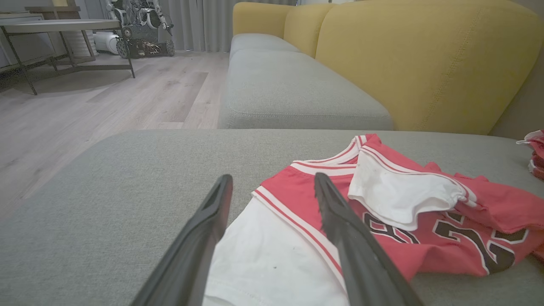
Q: Could you tell me how far apart pixel [206, 158] and pixel [183, 29] really are? Use cm.
A: roughly 367 cm
Q: Which is at a greater distance from the camera, pixel [183, 29] or pixel [489, 145]?
A: pixel [183, 29]
Q: What's the camera's distance to pixel [206, 158]? Use cm.
A: roughly 32 cm
Q: What distance is there between pixel [171, 183] and pixel [500, 194]? Use cm.
A: roughly 39 cm
